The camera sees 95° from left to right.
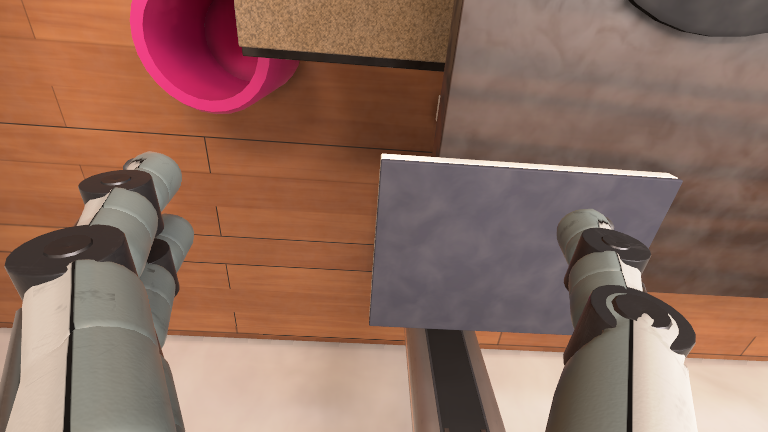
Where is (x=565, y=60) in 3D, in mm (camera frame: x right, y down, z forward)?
(194, -167, 381)

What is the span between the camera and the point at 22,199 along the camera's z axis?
128.7 centimetres

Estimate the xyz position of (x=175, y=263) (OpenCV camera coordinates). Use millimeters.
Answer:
(-67, 15, 115)

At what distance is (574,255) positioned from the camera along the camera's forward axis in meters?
0.112

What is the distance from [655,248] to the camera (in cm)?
49.9

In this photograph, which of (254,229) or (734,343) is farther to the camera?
(734,343)

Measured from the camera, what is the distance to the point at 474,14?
0.360 m

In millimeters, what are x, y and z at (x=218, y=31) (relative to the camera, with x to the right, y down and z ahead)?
(-474, -528, 1019)

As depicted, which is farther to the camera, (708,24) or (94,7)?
(94,7)

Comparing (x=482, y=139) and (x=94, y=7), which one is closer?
(x=482, y=139)

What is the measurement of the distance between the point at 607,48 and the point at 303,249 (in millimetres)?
1207

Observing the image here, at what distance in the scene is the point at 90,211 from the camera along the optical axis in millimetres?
84

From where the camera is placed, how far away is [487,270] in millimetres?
482

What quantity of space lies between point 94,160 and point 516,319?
4.653 feet

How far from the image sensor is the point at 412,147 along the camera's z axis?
120.9 cm

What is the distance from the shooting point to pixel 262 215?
1329mm

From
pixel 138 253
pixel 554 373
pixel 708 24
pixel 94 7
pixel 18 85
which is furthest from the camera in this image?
pixel 554 373

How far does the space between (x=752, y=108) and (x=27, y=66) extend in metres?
1.675

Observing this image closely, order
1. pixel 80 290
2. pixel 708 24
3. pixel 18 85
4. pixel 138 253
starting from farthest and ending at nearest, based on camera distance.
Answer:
1. pixel 18 85
2. pixel 708 24
3. pixel 138 253
4. pixel 80 290

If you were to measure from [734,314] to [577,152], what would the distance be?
1.846 m

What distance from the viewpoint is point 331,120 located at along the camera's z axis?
1.163 meters

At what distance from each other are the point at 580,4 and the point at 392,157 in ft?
0.798

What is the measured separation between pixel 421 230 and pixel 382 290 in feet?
0.358
